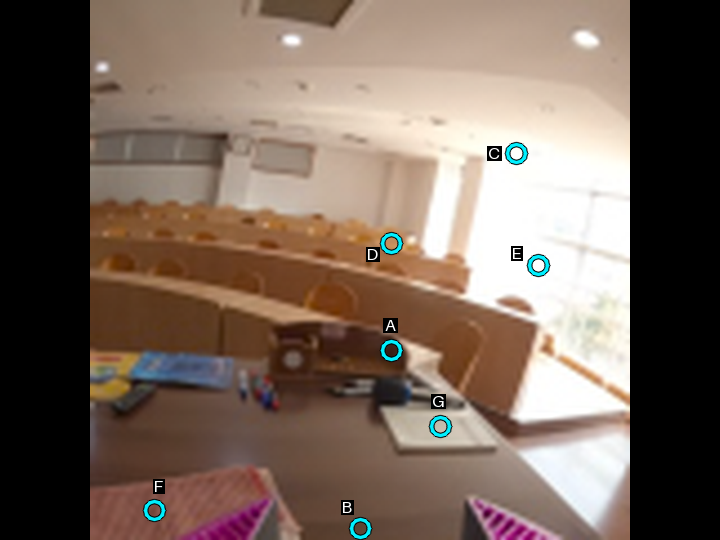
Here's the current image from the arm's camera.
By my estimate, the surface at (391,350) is 1.2 m from the camera.
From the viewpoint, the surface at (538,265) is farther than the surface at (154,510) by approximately 5.3 m.
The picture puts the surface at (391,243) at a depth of 5.8 m.
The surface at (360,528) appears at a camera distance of 0.5 m.
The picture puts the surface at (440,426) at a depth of 0.9 m.
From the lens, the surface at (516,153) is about 4.7 m away.
